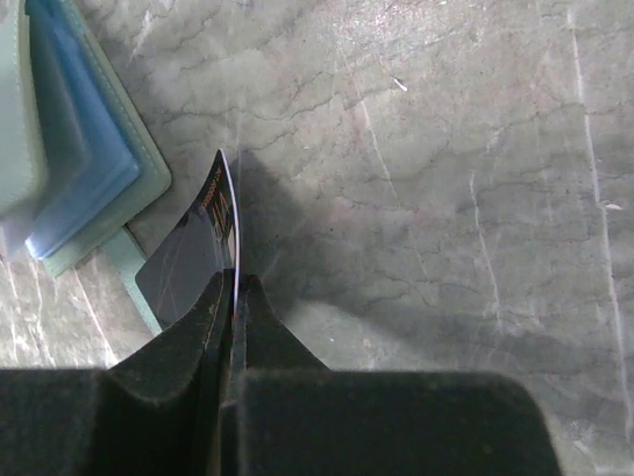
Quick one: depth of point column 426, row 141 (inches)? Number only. 4.5
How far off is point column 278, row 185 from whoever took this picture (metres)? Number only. 0.141
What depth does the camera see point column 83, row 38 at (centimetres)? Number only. 15.4
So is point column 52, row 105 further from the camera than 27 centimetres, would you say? no
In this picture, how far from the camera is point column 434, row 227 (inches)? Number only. 4.8
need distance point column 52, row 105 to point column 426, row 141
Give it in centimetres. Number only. 12.6
